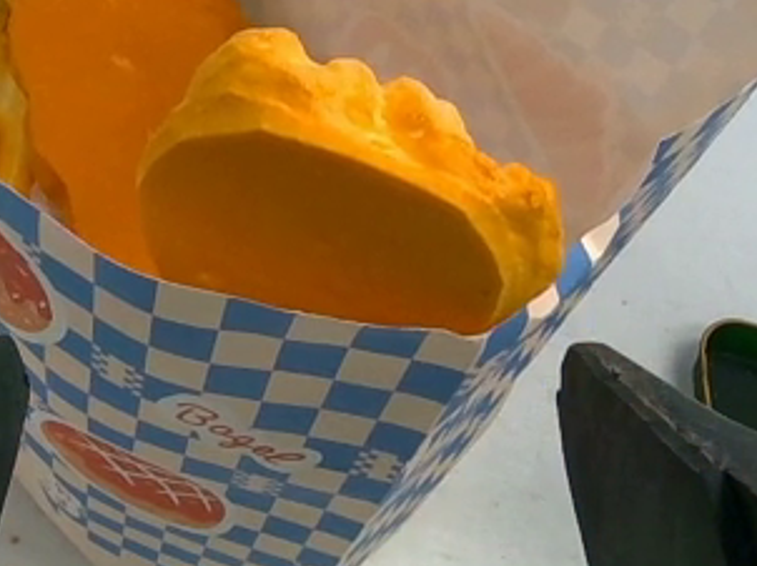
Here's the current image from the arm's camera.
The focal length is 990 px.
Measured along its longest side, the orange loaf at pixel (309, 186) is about 7 centimeters.
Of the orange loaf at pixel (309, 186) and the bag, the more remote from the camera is the bag.
